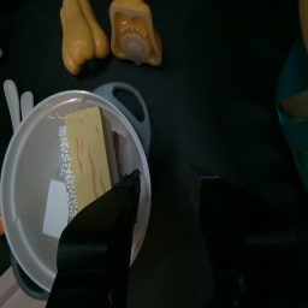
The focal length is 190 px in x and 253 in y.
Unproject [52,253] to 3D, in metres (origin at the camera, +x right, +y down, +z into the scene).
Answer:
(-0.084, 0.061, 0.153)

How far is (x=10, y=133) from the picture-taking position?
0.196 metres

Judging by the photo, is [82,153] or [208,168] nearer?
[82,153]

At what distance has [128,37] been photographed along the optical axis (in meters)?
0.158

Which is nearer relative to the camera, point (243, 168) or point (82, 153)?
point (82, 153)

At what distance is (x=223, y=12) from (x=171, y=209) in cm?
15.9

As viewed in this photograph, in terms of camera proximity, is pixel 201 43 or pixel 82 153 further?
pixel 201 43

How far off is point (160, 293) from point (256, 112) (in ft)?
0.548

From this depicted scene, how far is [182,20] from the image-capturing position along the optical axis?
0.631ft

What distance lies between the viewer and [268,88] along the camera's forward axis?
0.187 m

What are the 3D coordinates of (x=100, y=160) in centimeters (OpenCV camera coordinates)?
(-3.7, 0.4, 12.8)

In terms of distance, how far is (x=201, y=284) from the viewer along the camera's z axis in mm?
188

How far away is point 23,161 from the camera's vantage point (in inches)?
5.97

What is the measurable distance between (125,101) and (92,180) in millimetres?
85

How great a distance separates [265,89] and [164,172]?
0.118 metres

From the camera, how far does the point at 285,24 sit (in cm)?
18.7

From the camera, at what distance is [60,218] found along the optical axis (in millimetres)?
156
